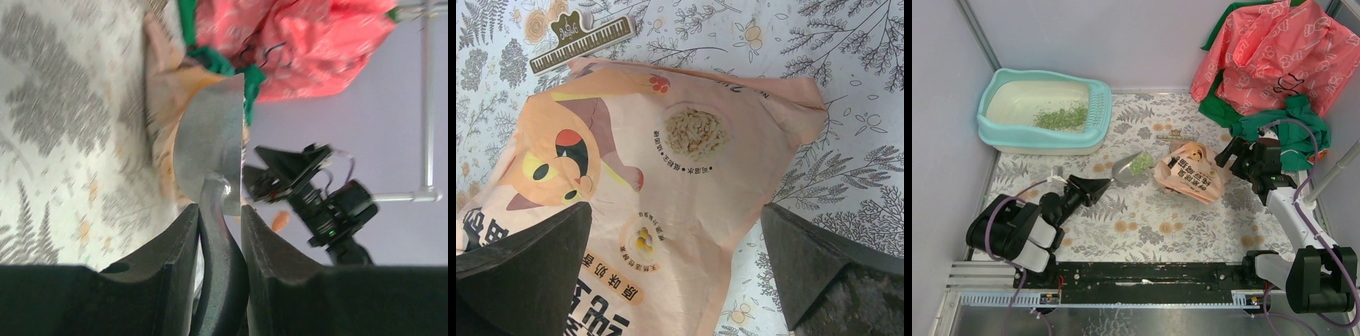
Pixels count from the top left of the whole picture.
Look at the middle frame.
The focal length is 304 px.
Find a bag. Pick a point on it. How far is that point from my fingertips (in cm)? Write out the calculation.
Where the fingertips would meet: pixel (675, 208), depth ≈ 14.9 cm
Bag: pixel (658, 203), depth ≈ 18.2 cm
Ahead = object depth - fingertip depth = 18.2 - 14.9 = 3.3 cm
Right of the fingertips ≈ -1.0 cm
Down from the fingertips ≈ 0.1 cm
Straight-line distance = √(ahead² + right² + down²) = √(3.3² + (-1.0)² + 0.1²) = 3.4 cm
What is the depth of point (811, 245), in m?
0.093
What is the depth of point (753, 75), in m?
0.246
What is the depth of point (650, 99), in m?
0.190
